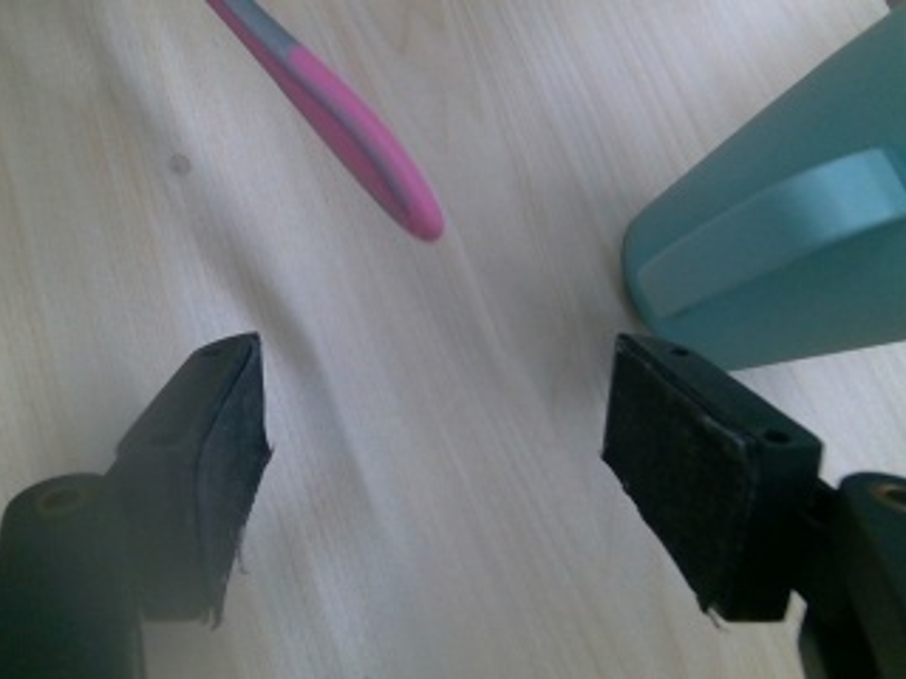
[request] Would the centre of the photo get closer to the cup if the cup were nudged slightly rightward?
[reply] no
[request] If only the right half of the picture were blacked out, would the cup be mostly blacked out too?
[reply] yes
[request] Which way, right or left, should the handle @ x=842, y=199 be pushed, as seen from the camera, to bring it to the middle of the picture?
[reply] left
